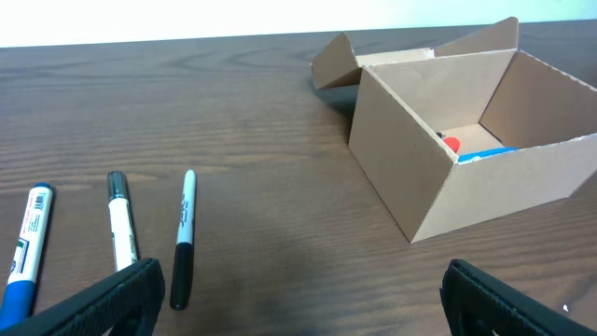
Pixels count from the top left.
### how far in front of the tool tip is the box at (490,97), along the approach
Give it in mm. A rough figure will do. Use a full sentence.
Projected onto the approach axis, the distance from the fingertips to the box at (490,97) comes to 293 mm.

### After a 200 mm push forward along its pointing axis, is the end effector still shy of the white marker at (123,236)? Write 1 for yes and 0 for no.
0

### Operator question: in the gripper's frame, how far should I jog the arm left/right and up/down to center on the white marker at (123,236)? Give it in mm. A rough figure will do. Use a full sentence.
To line the gripper up with the white marker at (123,236) in its own frame, it should move 140 mm left and 81 mm down.

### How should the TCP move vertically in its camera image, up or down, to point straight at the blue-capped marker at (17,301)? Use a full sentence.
For the jaws to point directly at the blue-capped marker at (17,301), the camera frame direction is down.

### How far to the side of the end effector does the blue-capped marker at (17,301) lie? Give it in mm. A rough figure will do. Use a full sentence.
The lateral shift required before the jaws line up with the blue-capped marker at (17,301) is 190 mm left.

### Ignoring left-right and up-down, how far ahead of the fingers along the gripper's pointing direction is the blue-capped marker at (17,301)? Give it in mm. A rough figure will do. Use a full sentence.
The axial distance from the jaws to the blue-capped marker at (17,301) is 71 mm.

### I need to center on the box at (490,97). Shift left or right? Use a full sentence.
The side of the gripper that the box at (490,97) is on is the right.

